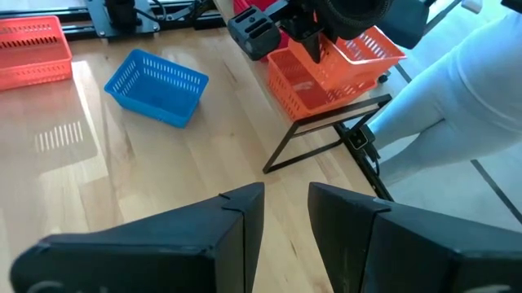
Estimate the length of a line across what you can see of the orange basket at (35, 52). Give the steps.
True size: about 12.2 cm
Edge pixels: (32, 17), (36, 83)
Size in pixels = sqrt((36 - 32)^2 + (83 - 17)^2) = 66 px
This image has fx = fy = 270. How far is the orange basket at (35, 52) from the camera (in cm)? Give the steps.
Distance from the camera = focal length * true size / size in pixels = 270 * 12.2 / 66 = 49.9 cm
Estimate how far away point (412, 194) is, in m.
1.449
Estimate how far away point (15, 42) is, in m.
0.496
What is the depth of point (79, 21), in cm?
57.0
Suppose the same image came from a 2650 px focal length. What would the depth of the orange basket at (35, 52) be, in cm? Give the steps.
Distance from the camera = focal length * true size / size in pixels = 2650 * 12.2 / 66 = 489.8 cm
